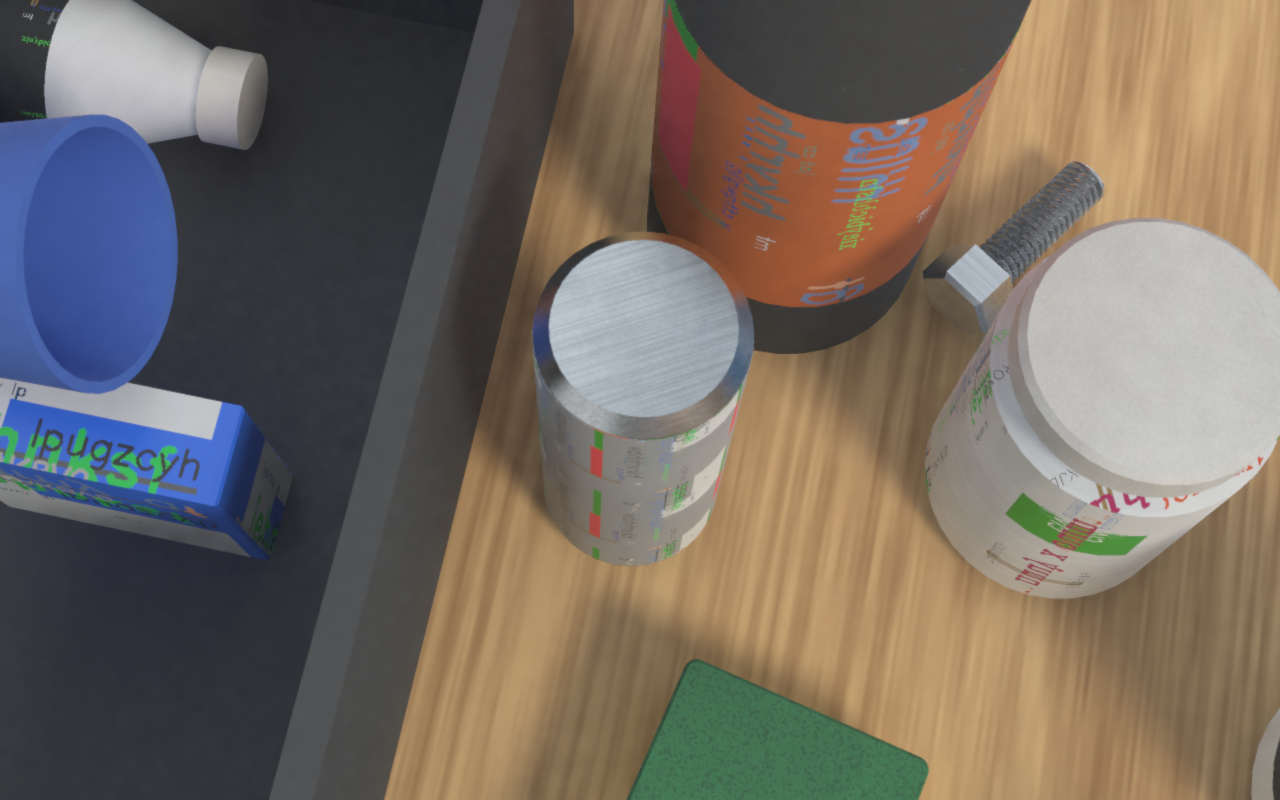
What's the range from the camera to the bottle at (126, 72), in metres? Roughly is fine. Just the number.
0.54
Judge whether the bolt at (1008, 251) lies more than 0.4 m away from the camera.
yes
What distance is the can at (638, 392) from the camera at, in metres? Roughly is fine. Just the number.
0.42
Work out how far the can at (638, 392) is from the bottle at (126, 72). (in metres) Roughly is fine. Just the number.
0.22
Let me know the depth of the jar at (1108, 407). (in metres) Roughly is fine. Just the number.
0.44
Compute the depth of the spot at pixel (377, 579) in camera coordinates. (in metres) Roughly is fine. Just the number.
0.43
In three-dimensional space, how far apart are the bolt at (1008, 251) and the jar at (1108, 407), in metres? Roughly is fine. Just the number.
0.13
